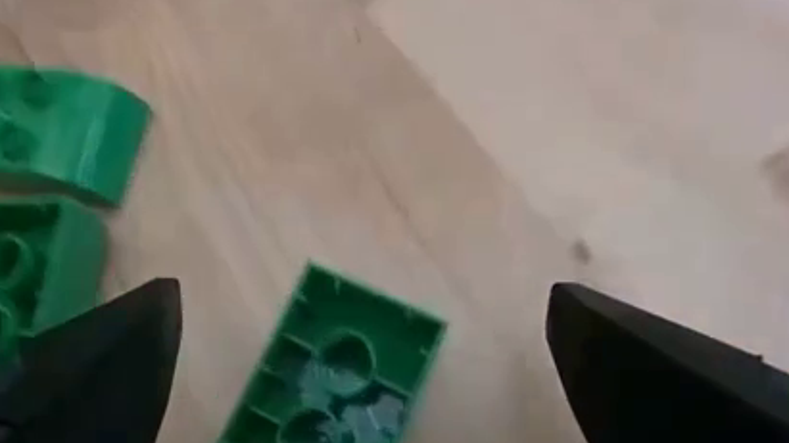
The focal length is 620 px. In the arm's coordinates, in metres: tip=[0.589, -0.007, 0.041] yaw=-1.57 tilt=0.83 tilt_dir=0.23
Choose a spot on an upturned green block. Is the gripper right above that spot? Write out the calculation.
Upturned green block: pixel (327, 399)
Where the gripper would land: (392, 329)
Gap right in the picture ≈ -0.013 m
Gap up in the picture ≈ -0.015 m
Picture right, in the arm's axes = (cos(yaw), sin(yaw)) = (cos(-1.57), sin(-1.57)) = (0.001, -1.000)
Picture up, in the arm's axes = (-sin(yaw), cos(yaw)) = (1.000, 0.001)
Move = gap right · picture right + gap up · picture up = -0.013 · (0.001, -1.000) + (-0.015) · (1.000, 0.001) = (-0.015, 0.013) m
New position = tip + move = (0.589, -0.007) + (-0.015, 0.013) = (0.574, 0.006) m
Distance to move = √((-0.015)² + 0.013²) = 0.01985 m
Lined up (within 0.02 m)? 0.01985 < 0.02, so yes
